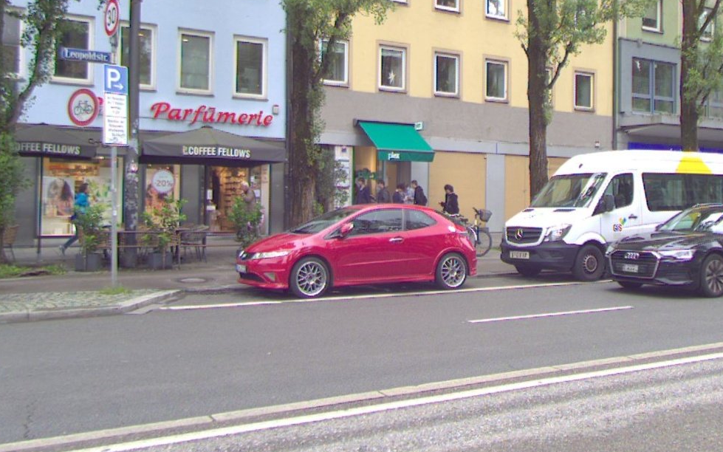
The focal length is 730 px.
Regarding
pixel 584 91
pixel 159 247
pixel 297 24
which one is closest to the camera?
pixel 159 247

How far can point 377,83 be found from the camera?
24.7 m

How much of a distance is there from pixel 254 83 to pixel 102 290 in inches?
526

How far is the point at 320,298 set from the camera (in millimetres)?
10985

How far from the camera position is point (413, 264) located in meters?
12.2

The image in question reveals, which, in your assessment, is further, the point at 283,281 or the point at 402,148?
the point at 402,148

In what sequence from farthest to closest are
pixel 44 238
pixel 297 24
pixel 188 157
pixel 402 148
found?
pixel 402 148 → pixel 44 238 → pixel 188 157 → pixel 297 24

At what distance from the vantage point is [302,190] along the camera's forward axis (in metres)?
16.9

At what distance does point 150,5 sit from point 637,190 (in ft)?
47.5

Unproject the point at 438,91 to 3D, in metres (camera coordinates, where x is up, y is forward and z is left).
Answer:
(4.64, 25.66, -2.77)

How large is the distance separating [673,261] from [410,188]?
12.1 m

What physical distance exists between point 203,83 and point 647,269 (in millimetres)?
14561

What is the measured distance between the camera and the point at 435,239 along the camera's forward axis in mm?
12426

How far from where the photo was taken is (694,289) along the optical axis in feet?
37.6

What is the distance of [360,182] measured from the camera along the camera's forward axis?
23727 millimetres

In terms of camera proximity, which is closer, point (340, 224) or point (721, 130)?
point (340, 224)

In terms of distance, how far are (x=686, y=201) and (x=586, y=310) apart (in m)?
6.98

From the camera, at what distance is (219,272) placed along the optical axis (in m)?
13.6

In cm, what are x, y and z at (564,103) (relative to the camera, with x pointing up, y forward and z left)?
(468, 2841, -812)

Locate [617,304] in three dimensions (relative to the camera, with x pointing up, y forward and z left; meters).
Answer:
(-1.03, 9.85, -3.51)

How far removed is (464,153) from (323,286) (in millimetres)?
15126

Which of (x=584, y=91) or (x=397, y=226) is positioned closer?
(x=397, y=226)

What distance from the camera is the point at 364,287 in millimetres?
12053
